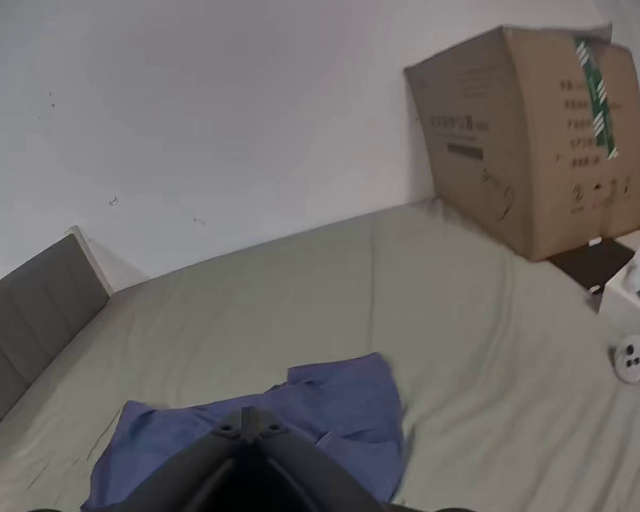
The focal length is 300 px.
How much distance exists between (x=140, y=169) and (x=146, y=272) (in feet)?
1.55

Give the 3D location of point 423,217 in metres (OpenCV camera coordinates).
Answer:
(0.352, -0.133, 0.988)

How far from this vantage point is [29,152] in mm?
903

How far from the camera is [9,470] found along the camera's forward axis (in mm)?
288

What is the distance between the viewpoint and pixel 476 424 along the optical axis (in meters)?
0.32

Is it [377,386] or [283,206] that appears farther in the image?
[283,206]

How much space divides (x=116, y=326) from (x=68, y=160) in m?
0.81

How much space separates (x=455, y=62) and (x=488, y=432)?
2.610 ft

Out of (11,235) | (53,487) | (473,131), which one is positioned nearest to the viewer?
(53,487)

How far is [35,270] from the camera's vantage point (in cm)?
77.6

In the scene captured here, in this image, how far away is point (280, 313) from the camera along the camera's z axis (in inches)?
26.58

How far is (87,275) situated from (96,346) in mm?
511

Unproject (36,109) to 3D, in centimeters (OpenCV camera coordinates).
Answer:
(-121.1, -73.6, 83.5)

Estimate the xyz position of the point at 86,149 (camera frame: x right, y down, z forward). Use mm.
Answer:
(-948, -493, 957)

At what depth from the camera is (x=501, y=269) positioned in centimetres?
61.4

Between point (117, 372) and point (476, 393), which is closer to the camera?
point (476, 393)

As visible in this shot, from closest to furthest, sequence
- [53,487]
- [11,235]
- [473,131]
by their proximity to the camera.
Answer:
1. [53,487]
2. [473,131]
3. [11,235]

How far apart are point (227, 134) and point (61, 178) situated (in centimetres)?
81.2

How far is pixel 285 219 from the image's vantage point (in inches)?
45.89

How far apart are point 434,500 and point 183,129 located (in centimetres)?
123.1

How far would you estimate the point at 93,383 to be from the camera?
56.6 cm

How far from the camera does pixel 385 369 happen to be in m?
0.45

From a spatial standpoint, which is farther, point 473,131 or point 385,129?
point 385,129
